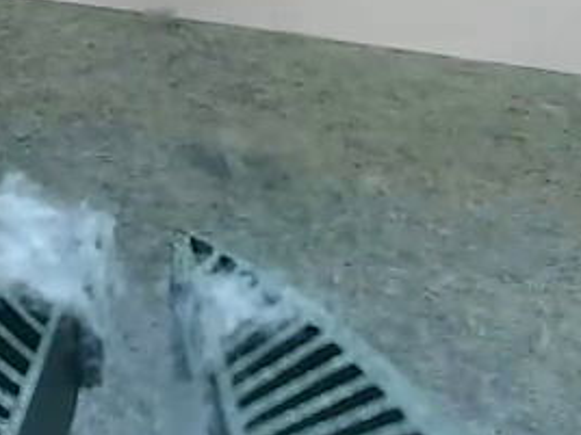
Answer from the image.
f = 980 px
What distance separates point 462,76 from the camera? 477 mm
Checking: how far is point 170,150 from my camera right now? 377 mm
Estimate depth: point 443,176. 404 mm
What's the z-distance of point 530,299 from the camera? 355 mm
